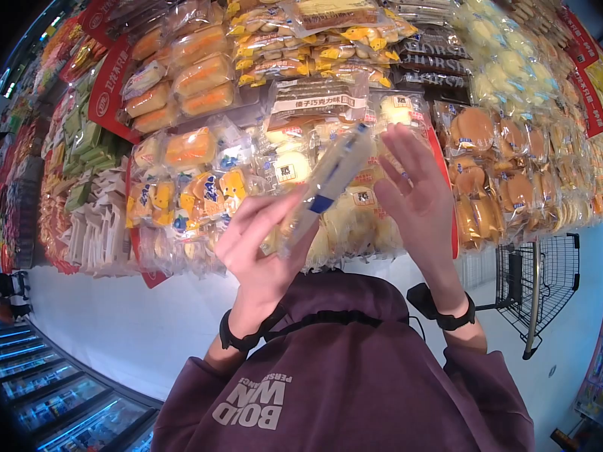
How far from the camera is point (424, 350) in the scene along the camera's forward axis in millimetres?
229

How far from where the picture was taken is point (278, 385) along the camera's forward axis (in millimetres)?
201

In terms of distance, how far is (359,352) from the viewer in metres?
0.245

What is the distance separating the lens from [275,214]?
0.181 meters

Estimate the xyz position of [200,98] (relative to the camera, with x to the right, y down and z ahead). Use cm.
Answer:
(-17.2, -21.4, 32.1)

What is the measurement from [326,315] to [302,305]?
6.6 centimetres

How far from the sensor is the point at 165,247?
381 mm

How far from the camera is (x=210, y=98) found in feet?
1.058

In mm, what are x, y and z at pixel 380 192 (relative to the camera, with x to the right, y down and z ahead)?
(66, -29, 186)

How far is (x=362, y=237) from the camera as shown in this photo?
34.6 cm

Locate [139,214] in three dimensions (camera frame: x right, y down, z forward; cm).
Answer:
(-28.1, -2.2, 33.2)

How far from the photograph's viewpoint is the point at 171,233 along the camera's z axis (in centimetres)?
34.5

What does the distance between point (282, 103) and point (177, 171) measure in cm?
21.0

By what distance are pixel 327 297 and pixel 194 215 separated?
274mm

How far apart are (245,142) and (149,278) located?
1.087ft

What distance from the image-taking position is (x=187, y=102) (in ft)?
1.065
